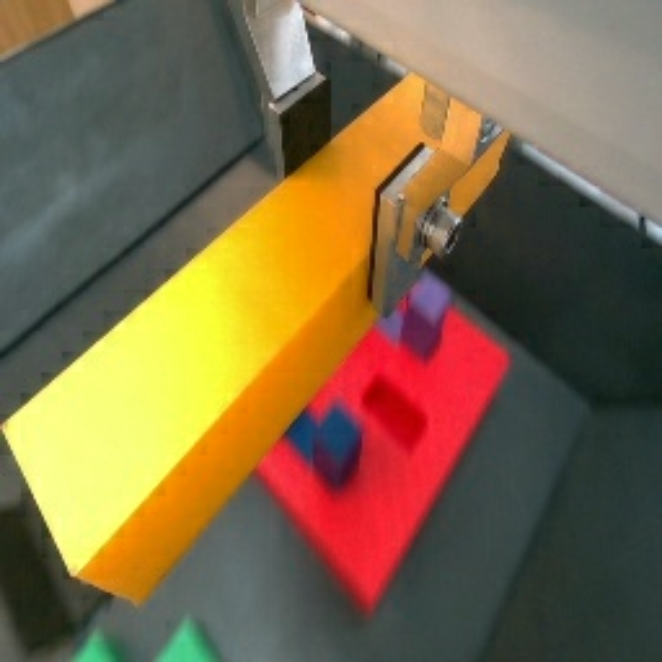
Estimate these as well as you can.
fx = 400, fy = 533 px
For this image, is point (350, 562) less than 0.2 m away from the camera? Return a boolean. false
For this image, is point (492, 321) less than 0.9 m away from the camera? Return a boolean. true
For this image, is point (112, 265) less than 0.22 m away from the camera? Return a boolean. false
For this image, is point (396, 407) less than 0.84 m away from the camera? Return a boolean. true
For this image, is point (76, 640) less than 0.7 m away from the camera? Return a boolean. true
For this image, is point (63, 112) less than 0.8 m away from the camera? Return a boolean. true
